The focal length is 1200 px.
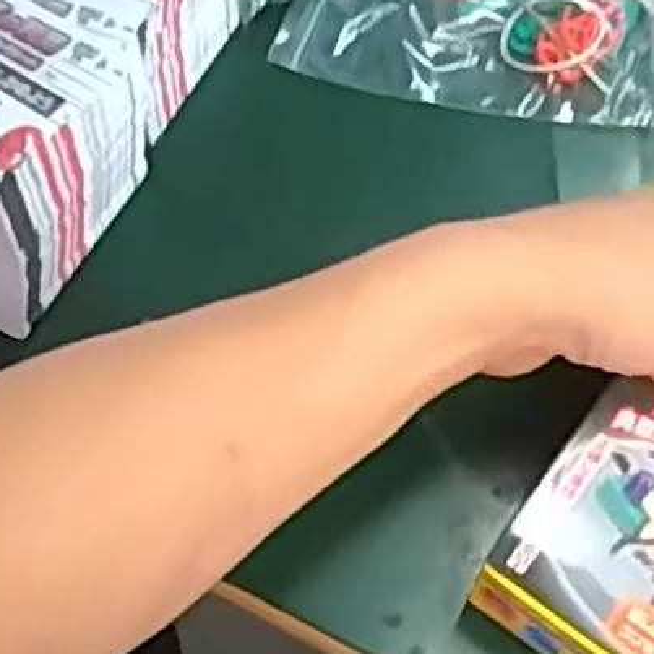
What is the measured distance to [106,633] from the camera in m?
0.328

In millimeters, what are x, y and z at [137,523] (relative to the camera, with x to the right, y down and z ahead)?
(-51, 53, 320)

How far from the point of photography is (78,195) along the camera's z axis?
1.485 ft

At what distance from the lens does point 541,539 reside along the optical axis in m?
0.388

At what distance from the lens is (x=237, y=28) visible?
541mm

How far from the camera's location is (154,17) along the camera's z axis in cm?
47.5

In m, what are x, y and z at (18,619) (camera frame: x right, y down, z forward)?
(-0.079, 0.075, 0.302)

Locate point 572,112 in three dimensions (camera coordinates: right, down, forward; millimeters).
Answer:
(106, -93, 524)

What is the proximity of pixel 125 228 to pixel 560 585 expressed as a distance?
0.233 meters

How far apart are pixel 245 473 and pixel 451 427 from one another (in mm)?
135

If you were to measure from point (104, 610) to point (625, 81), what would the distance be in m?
0.333

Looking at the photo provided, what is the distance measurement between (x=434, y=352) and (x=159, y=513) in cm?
10.5

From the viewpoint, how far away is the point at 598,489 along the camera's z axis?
1.298ft

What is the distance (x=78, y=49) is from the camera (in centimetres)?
43.1

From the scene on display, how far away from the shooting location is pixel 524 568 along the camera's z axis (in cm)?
38.6

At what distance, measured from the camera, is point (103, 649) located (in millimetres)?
333

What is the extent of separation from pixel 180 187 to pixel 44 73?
0.313ft
